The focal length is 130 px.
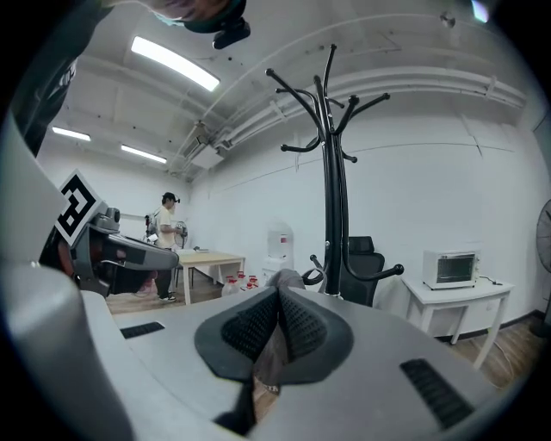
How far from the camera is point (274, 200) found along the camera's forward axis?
2.063 metres

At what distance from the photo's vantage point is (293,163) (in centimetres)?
194.2

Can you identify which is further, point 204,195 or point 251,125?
point 204,195

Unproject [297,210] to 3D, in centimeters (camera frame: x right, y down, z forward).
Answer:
(26.4, -16.2, 179.6)

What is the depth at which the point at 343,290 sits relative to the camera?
1.071 metres

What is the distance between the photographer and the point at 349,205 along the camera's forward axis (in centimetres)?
139.5

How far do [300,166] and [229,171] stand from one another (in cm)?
198.2

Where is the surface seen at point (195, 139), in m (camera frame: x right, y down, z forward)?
(-1.870, -1.866, 2.347)

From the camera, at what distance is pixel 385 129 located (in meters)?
1.174

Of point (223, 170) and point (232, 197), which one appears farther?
point (223, 170)

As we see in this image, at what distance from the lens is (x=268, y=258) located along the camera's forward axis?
1.650m

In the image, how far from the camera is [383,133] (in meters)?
1.189

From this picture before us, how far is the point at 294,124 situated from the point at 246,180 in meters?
1.417

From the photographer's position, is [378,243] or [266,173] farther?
[266,173]

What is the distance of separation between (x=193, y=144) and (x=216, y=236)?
2.269m

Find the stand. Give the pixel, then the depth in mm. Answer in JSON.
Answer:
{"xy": [331, 190], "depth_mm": 287}

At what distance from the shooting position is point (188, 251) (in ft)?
6.953

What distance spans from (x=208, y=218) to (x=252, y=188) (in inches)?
71.57
